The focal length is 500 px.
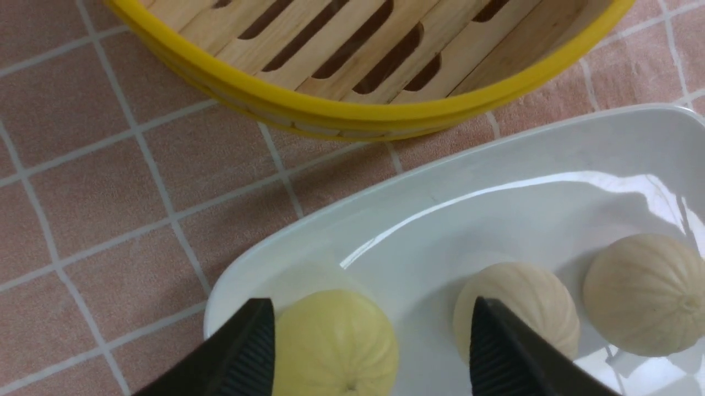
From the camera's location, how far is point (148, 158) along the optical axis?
0.686 feet

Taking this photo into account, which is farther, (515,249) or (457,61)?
(515,249)

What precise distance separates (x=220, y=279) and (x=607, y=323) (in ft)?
0.515

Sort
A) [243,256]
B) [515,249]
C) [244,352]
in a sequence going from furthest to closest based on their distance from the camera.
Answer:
[515,249]
[243,256]
[244,352]

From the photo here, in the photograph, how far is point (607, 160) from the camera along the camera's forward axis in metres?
0.225

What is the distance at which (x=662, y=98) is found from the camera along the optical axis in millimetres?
243

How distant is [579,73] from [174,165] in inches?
7.45

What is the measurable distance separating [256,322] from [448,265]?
0.453ft

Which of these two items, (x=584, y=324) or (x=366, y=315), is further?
(x=584, y=324)

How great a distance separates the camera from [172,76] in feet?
0.683

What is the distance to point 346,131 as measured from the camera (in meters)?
0.169

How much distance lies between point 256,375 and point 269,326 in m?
0.012

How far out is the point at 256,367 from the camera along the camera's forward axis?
100 millimetres

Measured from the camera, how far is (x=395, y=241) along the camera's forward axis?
0.718 feet

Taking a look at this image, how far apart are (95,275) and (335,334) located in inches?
4.13

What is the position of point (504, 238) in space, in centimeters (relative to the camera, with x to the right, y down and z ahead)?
(6.8, 1.6, 22.6)

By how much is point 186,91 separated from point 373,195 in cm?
9.0

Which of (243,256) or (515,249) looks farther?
(515,249)

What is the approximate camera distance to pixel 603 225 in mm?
231

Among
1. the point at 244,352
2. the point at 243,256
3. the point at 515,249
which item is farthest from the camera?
the point at 515,249

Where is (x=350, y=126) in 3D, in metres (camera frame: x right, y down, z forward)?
(-0.001, -0.025, 0.160)

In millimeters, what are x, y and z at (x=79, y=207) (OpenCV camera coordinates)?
(-114, 1, 206)

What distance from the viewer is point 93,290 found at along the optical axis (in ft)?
0.683
